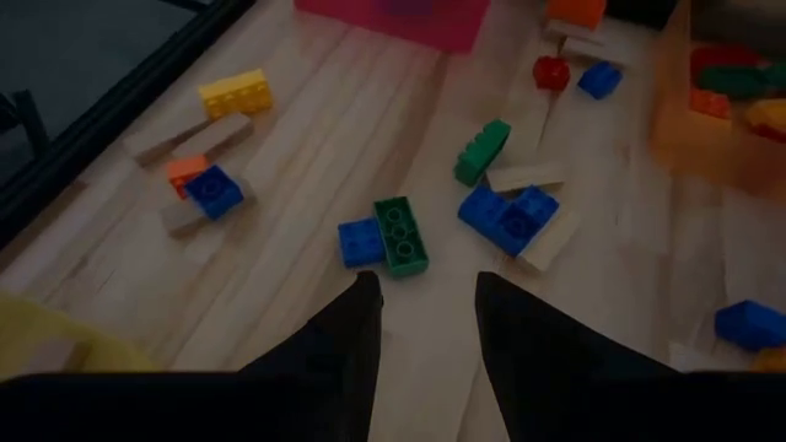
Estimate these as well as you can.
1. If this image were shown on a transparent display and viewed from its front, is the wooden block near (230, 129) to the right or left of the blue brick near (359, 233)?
left
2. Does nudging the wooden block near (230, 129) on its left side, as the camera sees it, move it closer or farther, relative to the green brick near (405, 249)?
closer
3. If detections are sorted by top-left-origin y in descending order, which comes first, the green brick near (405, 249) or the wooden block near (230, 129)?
the green brick
